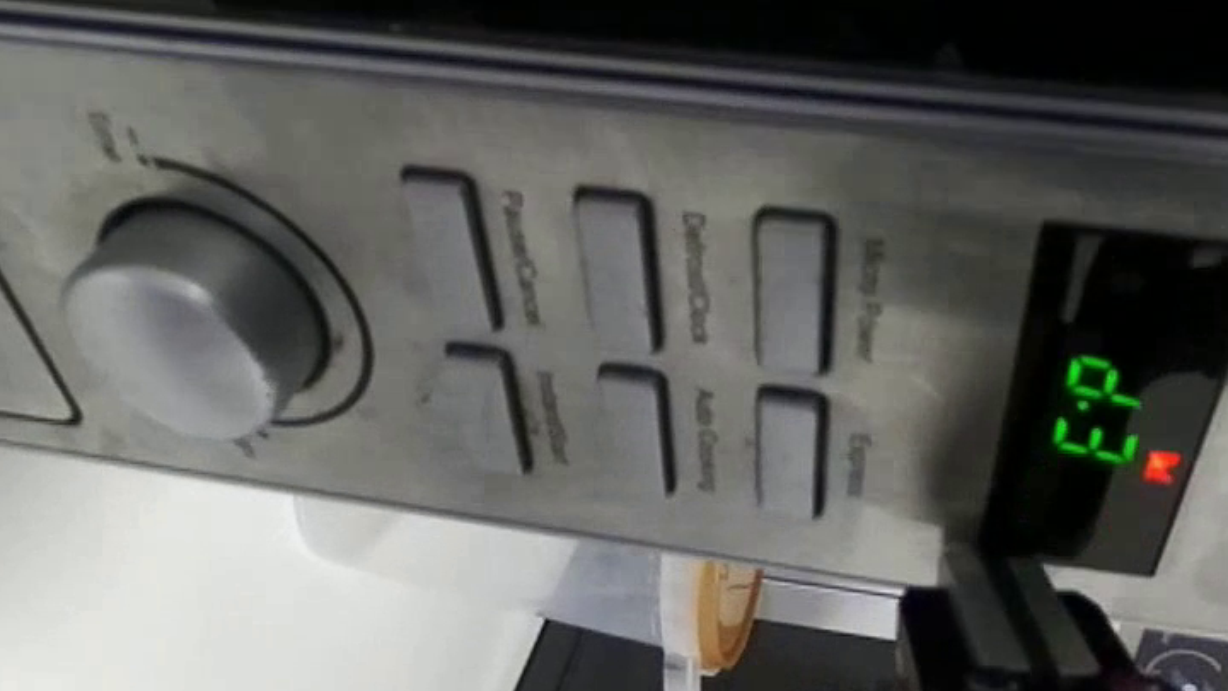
[request] Suppose a straight sweep across the picture passes the dark display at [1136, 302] and then the round knob. Does it end on the left or right side?
[reply] left
[request] If the arm must approach the button at [795, 234] from the side without crossing over the dark display in the image, should it come from the left or right?
[reply] left
[request] To line the button at [795, 234] up vertically with the round knob in the picture, must the button at [795, 234] slide to the left?
[reply] yes
